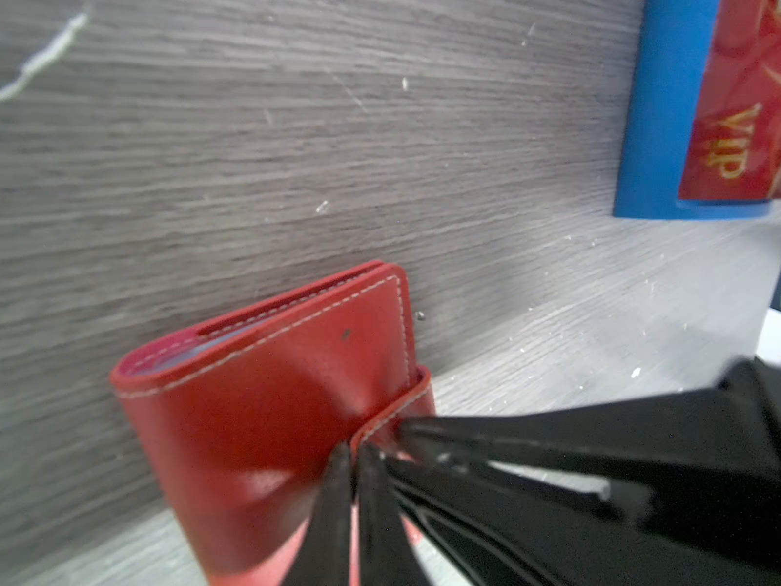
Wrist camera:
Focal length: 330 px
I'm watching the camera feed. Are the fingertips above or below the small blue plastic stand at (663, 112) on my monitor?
Below
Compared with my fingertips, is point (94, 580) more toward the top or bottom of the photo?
Bottom
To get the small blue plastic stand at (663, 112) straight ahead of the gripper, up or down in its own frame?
Up
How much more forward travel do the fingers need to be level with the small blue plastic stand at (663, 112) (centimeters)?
Roughly 10.2 centimeters
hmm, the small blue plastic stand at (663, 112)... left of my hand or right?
Right
